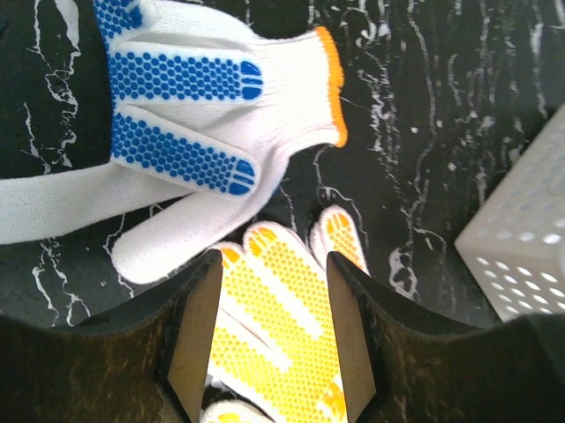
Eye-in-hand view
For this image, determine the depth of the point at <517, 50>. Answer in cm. About 30.0 centimeters from the camera.
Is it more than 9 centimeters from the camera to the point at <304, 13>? Yes.
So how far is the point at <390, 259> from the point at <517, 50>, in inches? Approximately 8.7 inches.
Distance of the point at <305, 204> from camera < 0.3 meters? Yes.
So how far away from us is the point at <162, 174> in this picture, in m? Looks like 0.173 meters.
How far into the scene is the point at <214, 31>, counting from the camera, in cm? Somewhere near 18.4 centimeters.
